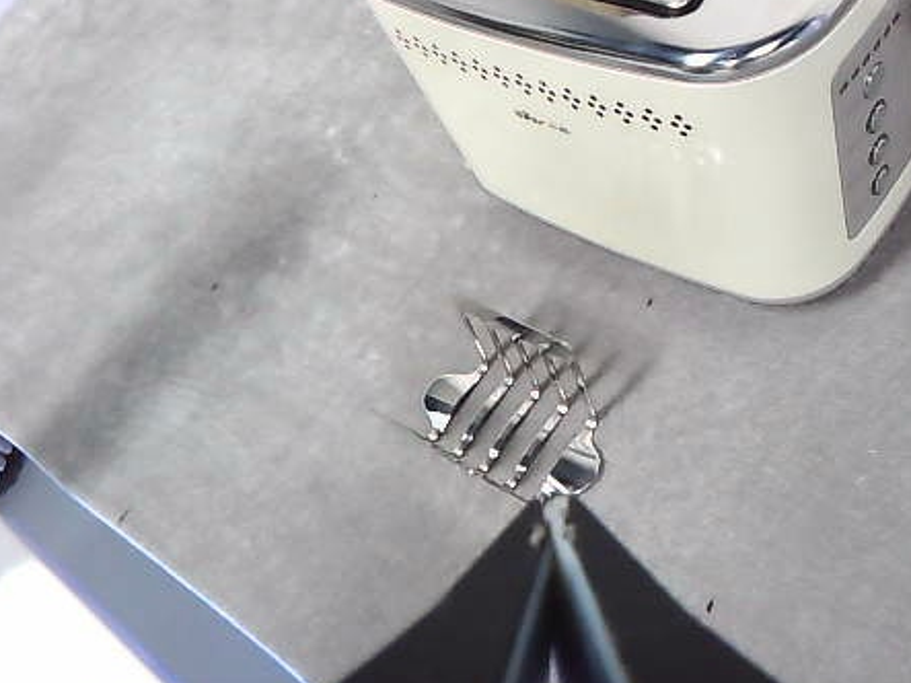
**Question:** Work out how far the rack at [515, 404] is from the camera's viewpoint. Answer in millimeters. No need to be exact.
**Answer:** 494 mm.

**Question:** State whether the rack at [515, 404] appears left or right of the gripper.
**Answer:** Left for the rack at [515, 404].

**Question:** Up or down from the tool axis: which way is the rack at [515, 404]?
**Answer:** Move down.

